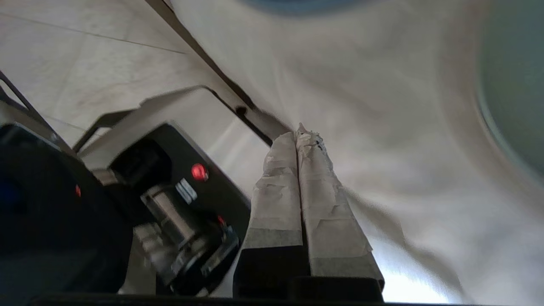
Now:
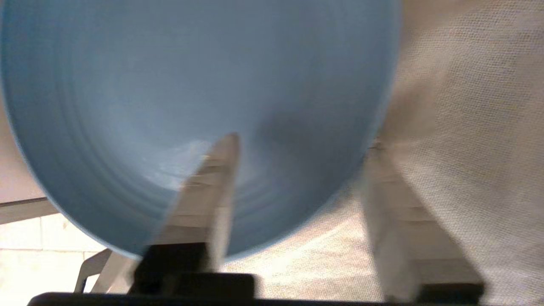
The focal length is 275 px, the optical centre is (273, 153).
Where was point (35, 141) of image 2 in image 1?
out of view
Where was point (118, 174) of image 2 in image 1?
out of view
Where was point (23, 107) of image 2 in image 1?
out of view
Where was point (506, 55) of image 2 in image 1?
out of view
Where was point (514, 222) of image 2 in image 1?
[440, 23]
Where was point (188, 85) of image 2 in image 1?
out of view
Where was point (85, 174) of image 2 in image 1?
out of view
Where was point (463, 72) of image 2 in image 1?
out of view
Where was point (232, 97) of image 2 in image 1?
out of view
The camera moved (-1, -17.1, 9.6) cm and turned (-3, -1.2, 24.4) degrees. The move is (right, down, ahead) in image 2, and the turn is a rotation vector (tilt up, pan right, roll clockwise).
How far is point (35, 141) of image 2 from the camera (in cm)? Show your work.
Match in image 1: out of view, so can't triangulate
Depth by eye ≈ 14.0 cm
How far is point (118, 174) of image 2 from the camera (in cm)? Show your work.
Match in image 1: out of view, so can't triangulate
Depth by eye ≈ 15.4 cm
